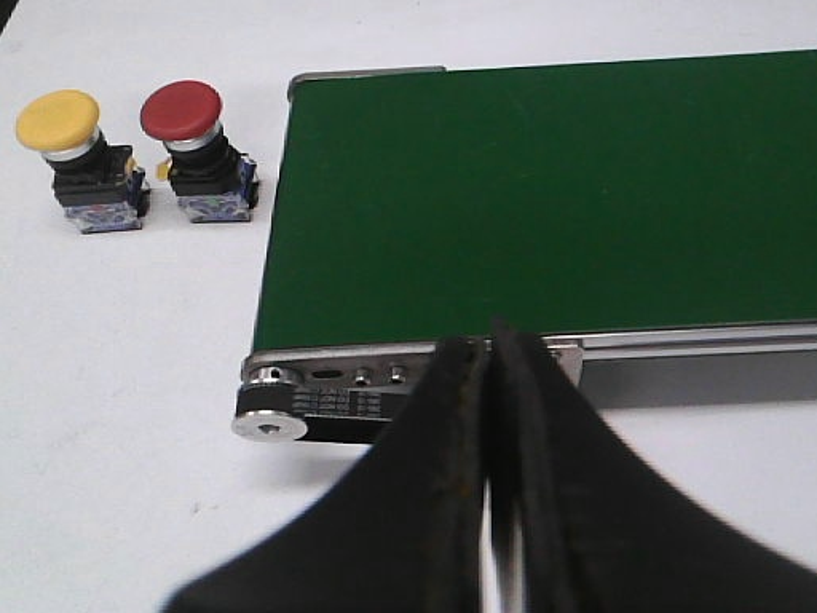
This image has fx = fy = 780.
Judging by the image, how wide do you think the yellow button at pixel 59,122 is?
around 3.7 centimetres
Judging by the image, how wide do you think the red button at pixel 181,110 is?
around 3.8 centimetres
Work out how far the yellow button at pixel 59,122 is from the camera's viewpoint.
around 37.4 centimetres
